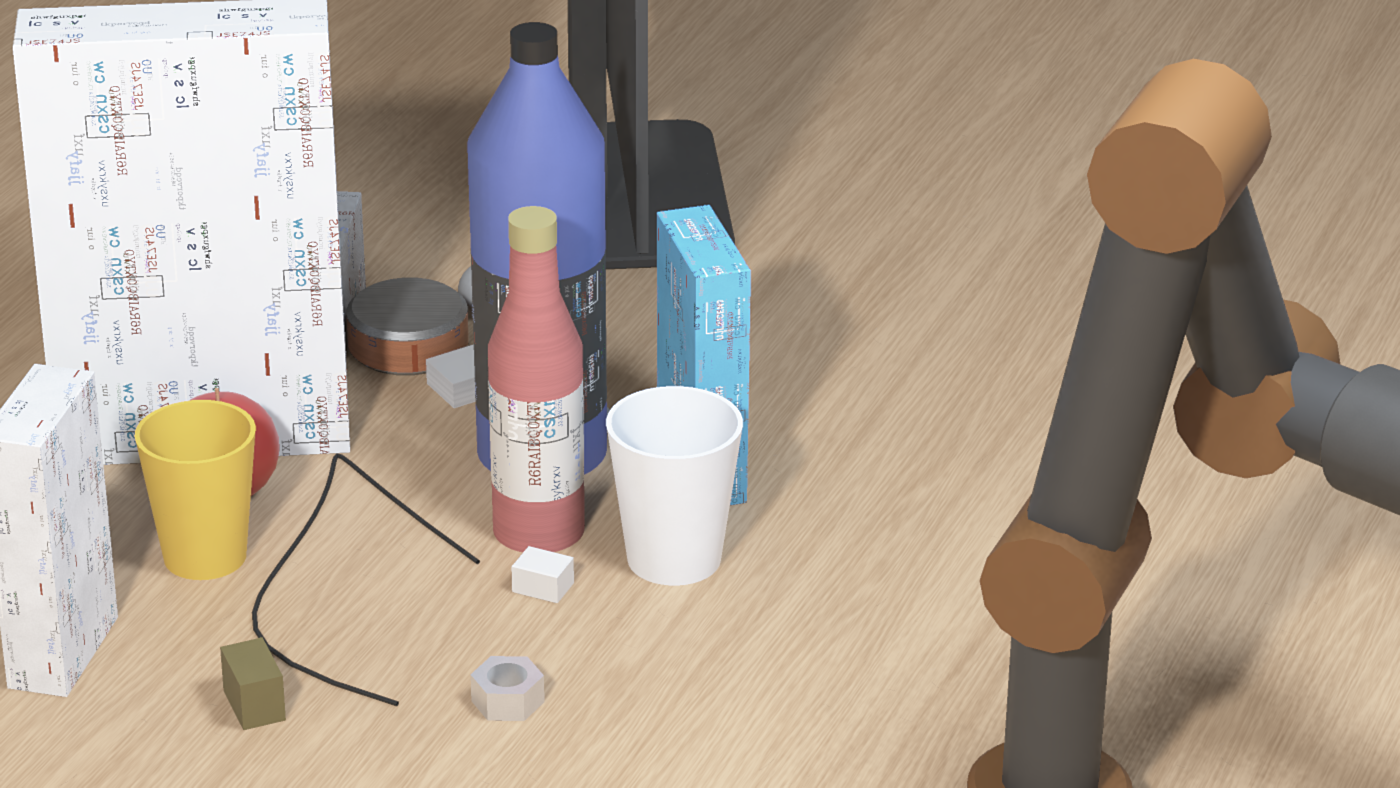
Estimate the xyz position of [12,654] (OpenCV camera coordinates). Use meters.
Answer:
(-0.416, 0.158, 2.171)

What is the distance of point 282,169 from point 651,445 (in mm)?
296

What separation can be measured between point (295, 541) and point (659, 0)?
2.802 feet

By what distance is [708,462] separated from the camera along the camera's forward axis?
7.315ft

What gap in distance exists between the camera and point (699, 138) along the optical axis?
2788 mm

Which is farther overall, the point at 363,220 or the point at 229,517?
the point at 363,220

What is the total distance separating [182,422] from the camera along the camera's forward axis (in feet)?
7.522

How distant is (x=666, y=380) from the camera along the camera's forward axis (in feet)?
7.807

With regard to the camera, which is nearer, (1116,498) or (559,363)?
(1116,498)

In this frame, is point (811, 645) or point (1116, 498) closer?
point (1116, 498)

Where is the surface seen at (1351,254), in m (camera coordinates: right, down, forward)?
(0.483, -0.103, 2.658)

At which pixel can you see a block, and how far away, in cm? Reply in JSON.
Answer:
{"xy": [542, 574], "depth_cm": 226.0}

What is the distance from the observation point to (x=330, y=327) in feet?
7.756

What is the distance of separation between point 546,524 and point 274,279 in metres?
0.242

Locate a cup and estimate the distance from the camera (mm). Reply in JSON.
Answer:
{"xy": [674, 479], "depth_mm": 2231}

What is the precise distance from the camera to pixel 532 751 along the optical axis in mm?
2137

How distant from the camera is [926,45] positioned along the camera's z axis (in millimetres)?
2953

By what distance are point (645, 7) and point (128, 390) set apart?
426 mm

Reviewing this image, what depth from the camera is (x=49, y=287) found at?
91.60 inches
